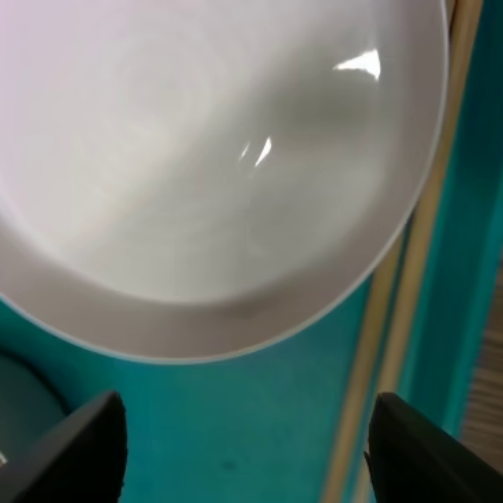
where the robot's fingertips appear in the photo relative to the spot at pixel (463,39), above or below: below
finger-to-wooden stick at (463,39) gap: 12.4 centimeters
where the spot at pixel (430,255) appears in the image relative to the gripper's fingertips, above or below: above
